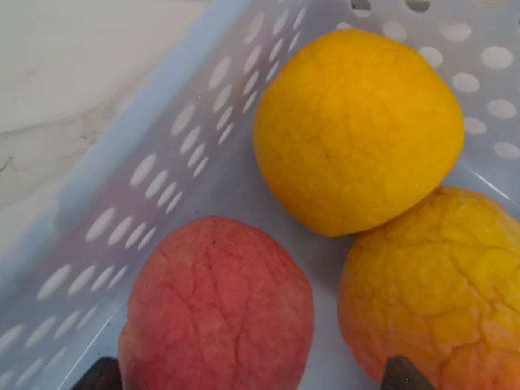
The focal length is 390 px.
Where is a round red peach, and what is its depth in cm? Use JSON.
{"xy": [214, 333], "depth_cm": 9.1}
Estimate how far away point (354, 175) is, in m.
0.100
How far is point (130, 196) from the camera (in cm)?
9.1
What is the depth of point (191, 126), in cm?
10.0
